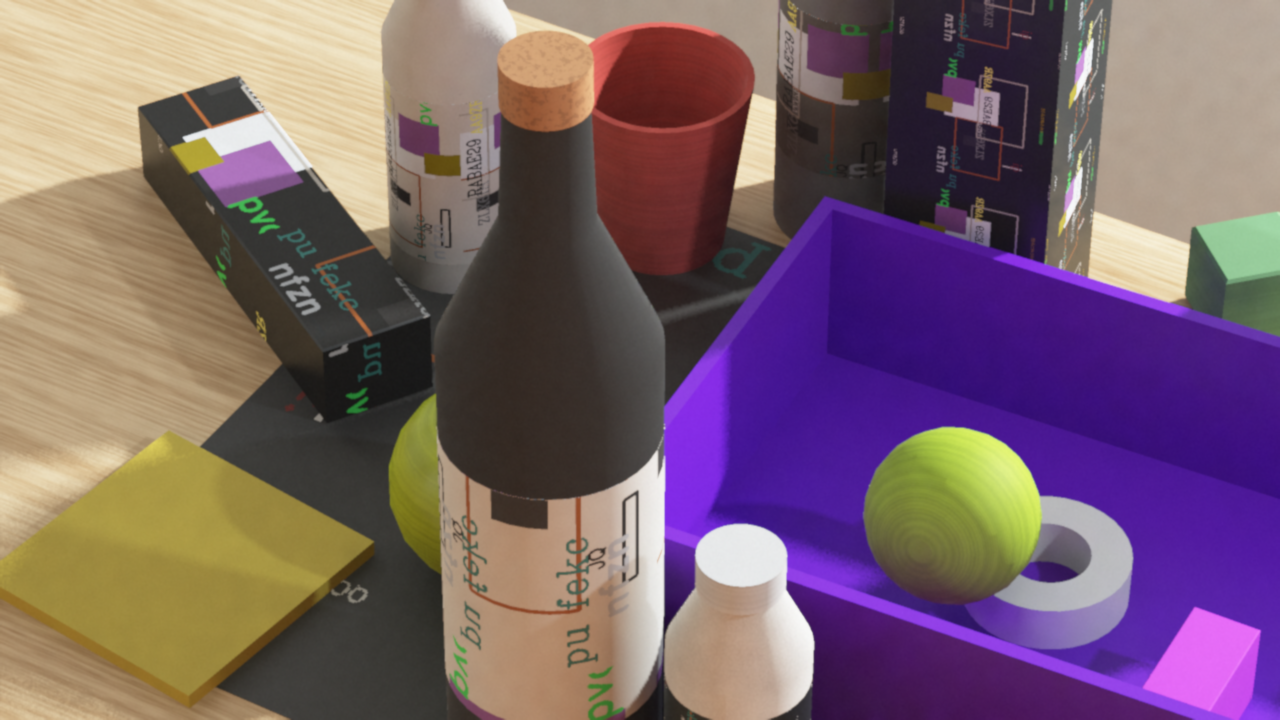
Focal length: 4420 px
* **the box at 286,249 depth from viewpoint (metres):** 1.72
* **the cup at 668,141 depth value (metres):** 1.72
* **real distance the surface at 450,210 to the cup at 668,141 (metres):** 0.09
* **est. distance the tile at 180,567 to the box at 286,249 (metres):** 0.15
